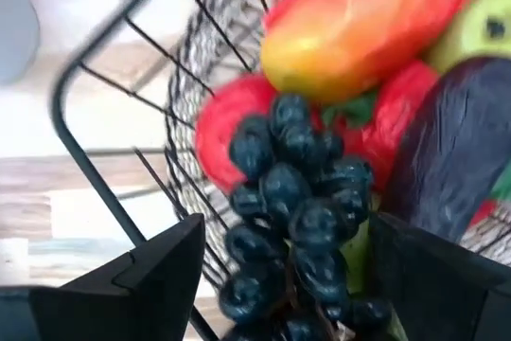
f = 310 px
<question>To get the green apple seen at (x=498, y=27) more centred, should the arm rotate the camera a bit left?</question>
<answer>No</answer>
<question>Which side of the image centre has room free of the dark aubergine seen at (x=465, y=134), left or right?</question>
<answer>Left</answer>
